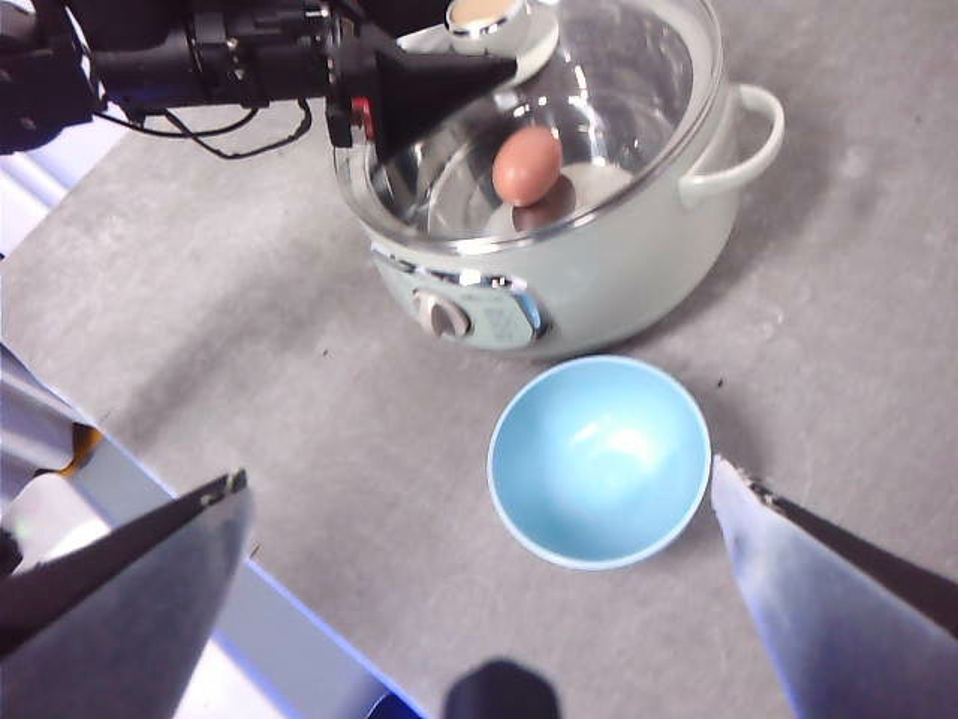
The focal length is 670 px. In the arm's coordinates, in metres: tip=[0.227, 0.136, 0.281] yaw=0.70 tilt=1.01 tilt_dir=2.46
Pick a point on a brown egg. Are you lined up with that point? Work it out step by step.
Brown egg: at (527, 165)
Where the gripper would land if lowered straight down: (635, 698)
Offset right in the picture ~ -0.024 m
Offset up in the picture ~ 0.302 m
Picture right, in the arm's axes = (cos(yaw), sin(yaw)) = (cos(0.70), sin(0.70)) = (0.765, 0.644)
Picture up, in the arm's axes = (-sin(yaw), cos(yaw)) = (-0.644, 0.765)
Move = offset right * picture right + offset up * picture up = -0.024 * (0.765, 0.644) + 0.302 * (-0.644, 0.765) = (-0.213, 0.216) m
Goal = tip + move = (0.227, 0.136) + (-0.213, 0.216) = (0.014, 0.352) m
Distance to move = sqrt((-0.213)**2 + 0.216**2) = 0.303 m
Lined up (within 0.02 m)? 0.303 >= 0.02, so no
